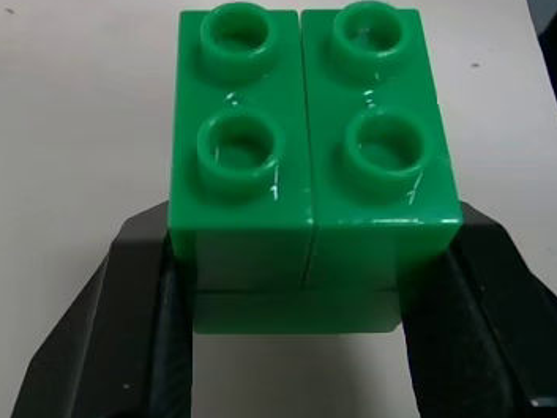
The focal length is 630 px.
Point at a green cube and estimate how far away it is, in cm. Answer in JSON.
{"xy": [240, 199], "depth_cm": 7.3}
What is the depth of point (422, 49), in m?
0.085
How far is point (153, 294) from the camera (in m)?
0.073
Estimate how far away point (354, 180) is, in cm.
7.4
